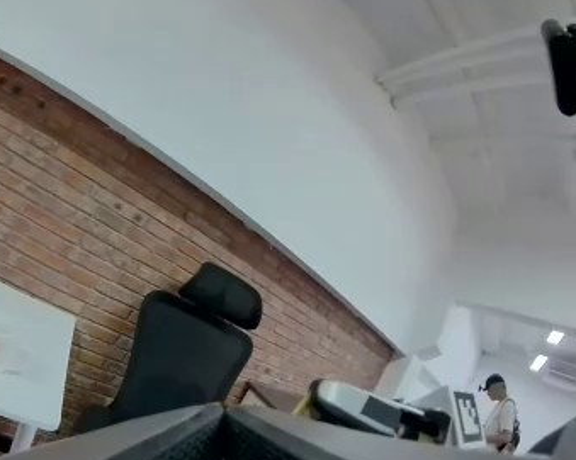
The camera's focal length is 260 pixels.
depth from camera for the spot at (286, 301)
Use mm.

1409

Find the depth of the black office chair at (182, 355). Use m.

0.857

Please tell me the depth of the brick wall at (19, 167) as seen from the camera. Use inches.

23.4

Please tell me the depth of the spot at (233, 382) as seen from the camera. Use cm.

97.1

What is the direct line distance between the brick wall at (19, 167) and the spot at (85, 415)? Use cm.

87.0

